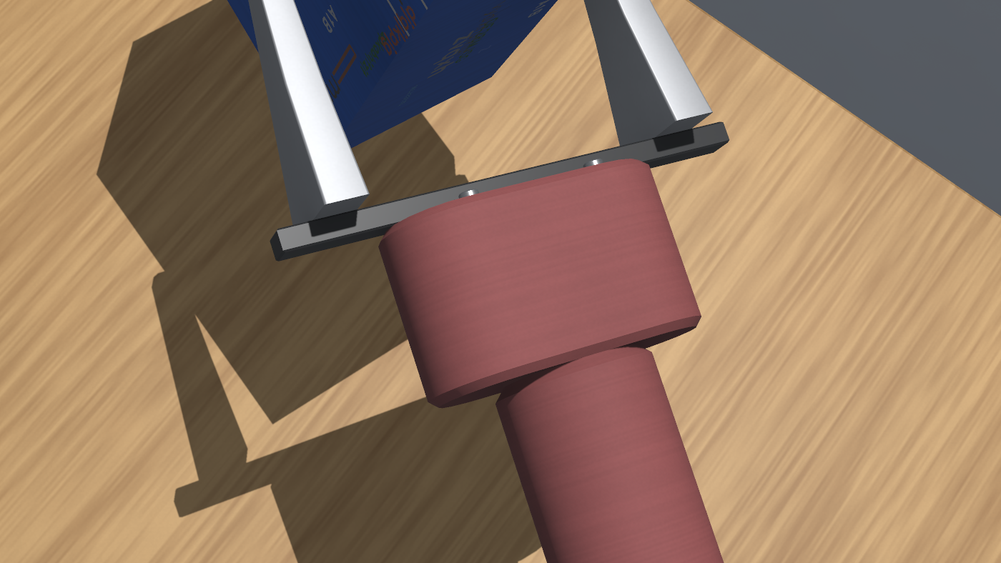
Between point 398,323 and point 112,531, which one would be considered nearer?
point 112,531

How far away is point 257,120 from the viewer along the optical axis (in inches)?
20.54

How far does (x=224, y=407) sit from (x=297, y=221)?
126mm

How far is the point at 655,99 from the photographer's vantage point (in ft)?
1.301

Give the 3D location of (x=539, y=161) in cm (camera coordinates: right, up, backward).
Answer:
(1.3, 4.1, -52.8)

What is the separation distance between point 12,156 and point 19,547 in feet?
0.423

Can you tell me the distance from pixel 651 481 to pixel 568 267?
0.054 m

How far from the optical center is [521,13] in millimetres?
423

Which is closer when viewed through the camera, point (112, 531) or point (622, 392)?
point (622, 392)

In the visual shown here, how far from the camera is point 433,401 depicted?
371mm

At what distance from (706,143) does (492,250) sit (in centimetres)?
7.6

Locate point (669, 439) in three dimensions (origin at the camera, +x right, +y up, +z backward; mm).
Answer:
(40, -38, -369)

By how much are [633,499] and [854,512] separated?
165 mm

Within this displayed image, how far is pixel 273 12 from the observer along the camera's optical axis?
14.68 inches

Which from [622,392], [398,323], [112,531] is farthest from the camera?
[398,323]

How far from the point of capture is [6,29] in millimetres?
523

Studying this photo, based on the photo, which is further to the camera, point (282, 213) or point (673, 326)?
point (282, 213)

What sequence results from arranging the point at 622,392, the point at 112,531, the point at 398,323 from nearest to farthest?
1. the point at 622,392
2. the point at 112,531
3. the point at 398,323

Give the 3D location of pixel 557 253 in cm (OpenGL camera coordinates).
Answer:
(1.4, 0.7, -36.8)

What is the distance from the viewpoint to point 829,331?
519 millimetres

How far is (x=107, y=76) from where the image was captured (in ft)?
1.710

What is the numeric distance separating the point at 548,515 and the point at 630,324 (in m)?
0.050

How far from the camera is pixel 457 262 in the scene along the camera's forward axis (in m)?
0.362
